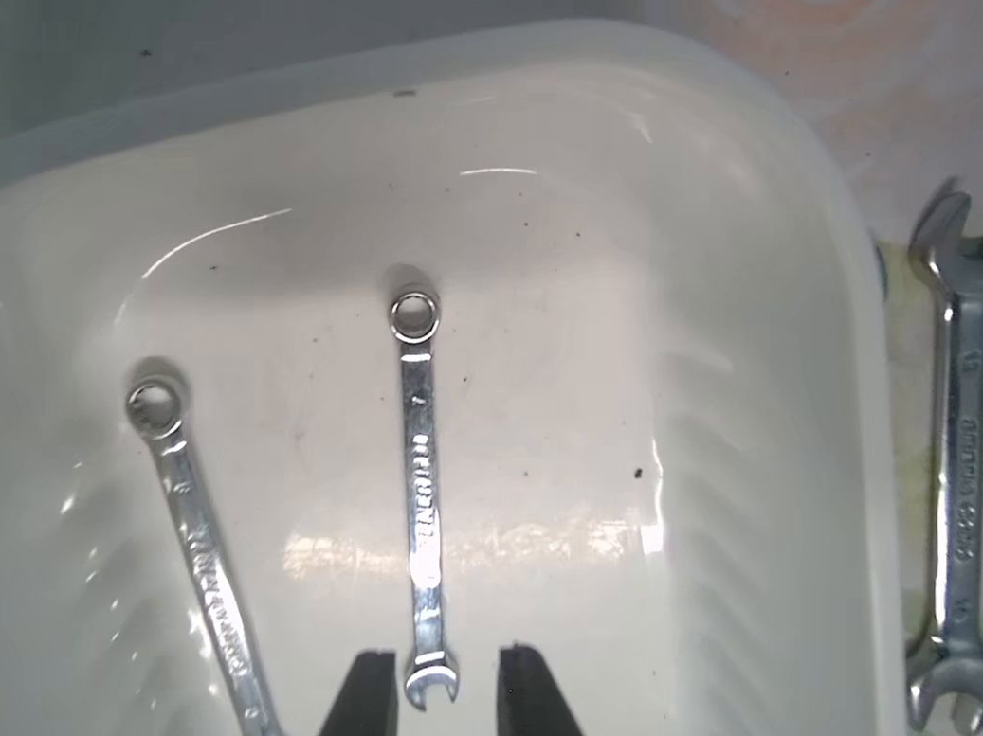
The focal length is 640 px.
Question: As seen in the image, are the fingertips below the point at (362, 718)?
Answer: no

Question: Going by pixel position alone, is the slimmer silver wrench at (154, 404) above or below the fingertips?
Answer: above

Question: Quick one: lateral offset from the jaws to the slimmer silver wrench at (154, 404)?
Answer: left by 0.072 m

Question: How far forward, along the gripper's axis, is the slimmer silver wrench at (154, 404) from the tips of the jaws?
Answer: ~0.068 m

